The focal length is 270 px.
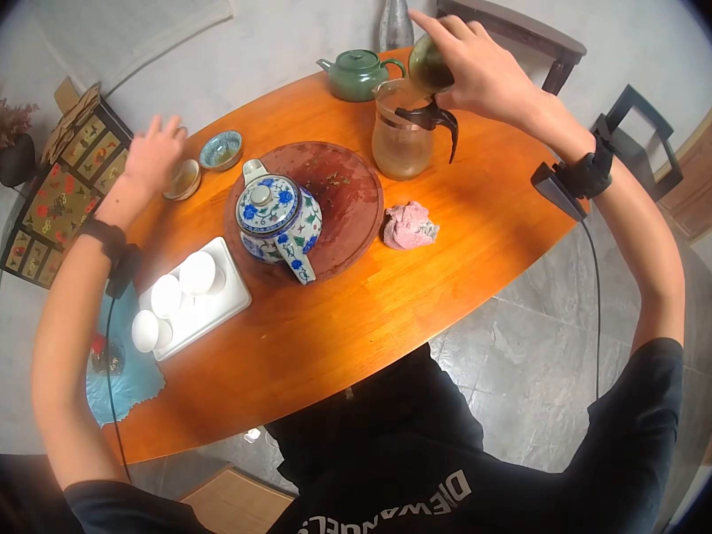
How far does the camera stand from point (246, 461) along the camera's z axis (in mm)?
871

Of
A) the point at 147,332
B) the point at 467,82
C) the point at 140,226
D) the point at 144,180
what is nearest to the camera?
the point at 467,82

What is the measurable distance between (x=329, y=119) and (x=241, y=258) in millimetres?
306

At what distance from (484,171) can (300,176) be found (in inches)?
12.20

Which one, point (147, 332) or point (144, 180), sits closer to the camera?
point (144, 180)

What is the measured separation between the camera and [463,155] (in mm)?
426

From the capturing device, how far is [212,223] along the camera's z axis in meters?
0.419

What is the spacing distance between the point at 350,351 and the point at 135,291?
0.412 m

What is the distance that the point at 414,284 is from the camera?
368 millimetres

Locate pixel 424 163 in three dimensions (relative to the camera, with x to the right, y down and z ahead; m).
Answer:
(0.105, -0.156, 0.385)

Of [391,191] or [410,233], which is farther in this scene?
[391,191]

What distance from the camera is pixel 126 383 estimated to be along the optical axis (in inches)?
12.92

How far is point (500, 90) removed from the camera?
0.579 ft

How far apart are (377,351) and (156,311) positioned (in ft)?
1.046

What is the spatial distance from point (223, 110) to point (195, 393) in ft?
4.425

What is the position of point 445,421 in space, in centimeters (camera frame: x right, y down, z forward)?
(15.2, 26.0, 39.0)

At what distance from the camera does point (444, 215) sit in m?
0.393

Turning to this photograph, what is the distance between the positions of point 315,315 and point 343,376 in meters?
0.091

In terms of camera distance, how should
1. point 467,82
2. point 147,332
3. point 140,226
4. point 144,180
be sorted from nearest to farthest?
point 467,82, point 144,180, point 147,332, point 140,226

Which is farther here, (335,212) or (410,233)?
(335,212)

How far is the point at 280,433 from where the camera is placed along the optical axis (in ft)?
1.609

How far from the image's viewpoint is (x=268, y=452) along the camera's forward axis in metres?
0.885

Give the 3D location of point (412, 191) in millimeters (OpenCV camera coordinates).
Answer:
(88, -117, 410)
